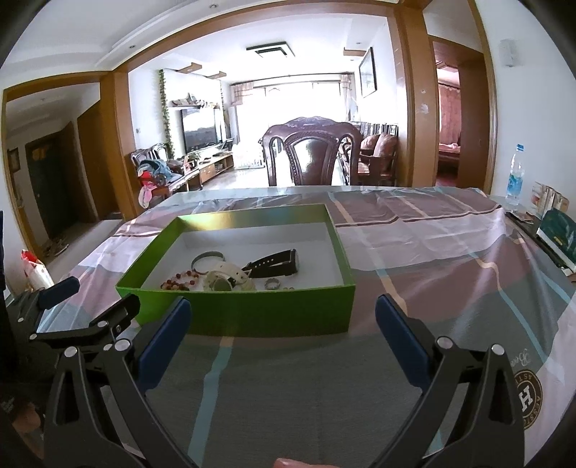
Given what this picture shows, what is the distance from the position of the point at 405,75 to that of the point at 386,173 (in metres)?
1.191

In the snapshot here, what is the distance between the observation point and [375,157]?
2.271 m

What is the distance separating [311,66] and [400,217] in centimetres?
544.8

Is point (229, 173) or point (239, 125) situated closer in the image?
point (229, 173)

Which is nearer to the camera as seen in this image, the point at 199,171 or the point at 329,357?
the point at 329,357

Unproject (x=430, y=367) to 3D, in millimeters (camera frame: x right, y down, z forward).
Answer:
(51, 46, 54)

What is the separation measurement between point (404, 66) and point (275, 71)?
4161 mm

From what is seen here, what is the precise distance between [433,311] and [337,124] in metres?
0.888

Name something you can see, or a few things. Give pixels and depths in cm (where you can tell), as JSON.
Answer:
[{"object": "white watch", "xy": [225, 280], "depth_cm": 24.8}, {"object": "green booklet", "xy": [558, 234]}, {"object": "small ring", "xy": [272, 284]}, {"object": "metal bangle", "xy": [208, 257]}, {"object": "black watch", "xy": [275, 266], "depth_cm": 31.0}, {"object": "beaded bracelet", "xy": [180, 281]}]

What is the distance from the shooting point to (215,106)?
462.5 cm

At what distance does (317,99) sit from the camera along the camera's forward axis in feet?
16.211

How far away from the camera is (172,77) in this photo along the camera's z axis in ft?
9.854

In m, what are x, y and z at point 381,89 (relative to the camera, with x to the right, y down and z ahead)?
(1.453, -2.177, 2.574)

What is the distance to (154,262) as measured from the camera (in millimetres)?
303

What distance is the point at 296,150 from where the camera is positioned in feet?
3.161

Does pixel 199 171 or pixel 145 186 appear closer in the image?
pixel 145 186

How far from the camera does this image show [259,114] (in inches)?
206.82

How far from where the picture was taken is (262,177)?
401.1 centimetres
